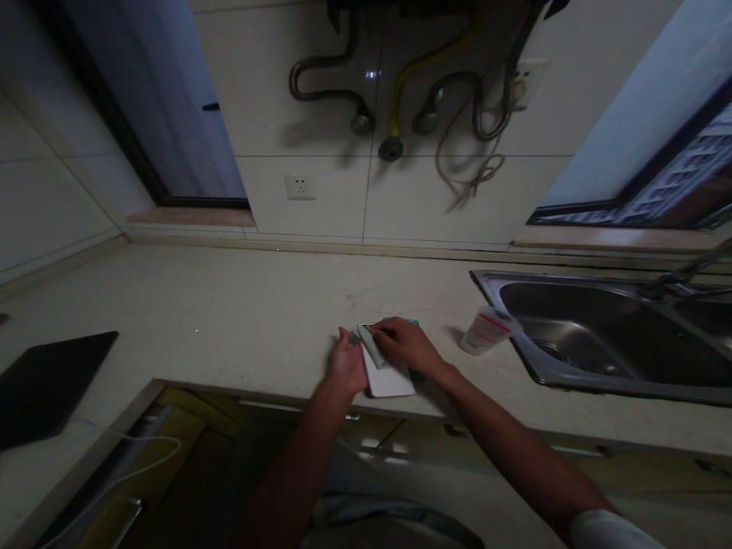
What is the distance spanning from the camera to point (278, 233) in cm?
78.2

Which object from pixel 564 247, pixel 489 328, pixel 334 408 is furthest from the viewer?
pixel 564 247

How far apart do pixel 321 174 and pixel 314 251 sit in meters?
0.324

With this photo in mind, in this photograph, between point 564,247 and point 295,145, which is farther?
point 564,247

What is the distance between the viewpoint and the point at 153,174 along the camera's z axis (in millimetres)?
824

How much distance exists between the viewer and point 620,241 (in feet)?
2.910

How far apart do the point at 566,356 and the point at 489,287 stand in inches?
13.81

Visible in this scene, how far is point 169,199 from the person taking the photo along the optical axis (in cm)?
80.4

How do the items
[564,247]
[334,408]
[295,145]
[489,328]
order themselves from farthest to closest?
[564,247] → [295,145] → [489,328] → [334,408]

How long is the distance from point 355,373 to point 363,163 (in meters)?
0.638

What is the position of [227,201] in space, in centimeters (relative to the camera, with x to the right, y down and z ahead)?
(-50.3, -35.5, 80.0)

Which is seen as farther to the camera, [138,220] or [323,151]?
[138,220]

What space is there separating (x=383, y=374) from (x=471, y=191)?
0.610 metres

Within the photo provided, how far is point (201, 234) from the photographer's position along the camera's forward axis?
0.770 m

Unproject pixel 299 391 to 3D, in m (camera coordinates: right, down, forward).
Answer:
(-0.113, 0.264, 0.391)

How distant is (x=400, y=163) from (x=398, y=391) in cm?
66.1

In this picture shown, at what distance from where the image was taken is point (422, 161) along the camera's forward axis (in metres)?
0.614

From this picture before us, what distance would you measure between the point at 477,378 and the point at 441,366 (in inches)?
5.23

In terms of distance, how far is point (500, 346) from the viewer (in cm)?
52.2

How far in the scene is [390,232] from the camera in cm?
77.1

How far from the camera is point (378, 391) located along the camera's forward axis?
376 mm

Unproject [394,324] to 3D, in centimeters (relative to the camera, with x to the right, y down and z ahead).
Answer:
(4.6, 11.3, 41.9)

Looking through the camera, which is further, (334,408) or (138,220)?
(138,220)
